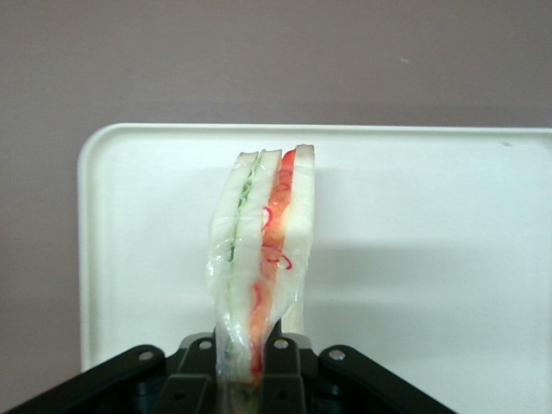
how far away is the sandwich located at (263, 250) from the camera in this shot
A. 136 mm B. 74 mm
A
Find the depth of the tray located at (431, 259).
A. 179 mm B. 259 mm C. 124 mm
B
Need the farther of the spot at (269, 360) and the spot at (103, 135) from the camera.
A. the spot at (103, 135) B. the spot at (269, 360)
A
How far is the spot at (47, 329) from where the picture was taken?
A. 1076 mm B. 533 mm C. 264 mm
C
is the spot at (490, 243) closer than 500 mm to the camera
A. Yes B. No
A
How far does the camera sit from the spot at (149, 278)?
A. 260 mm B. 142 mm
A
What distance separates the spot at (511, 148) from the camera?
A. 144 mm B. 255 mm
B
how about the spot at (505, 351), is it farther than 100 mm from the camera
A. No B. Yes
B
